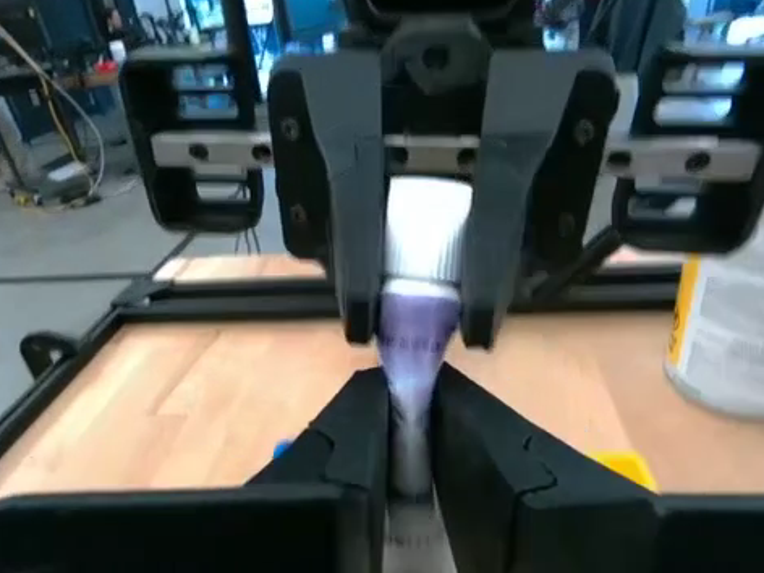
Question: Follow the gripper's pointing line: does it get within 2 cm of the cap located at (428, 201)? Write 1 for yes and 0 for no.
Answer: 0

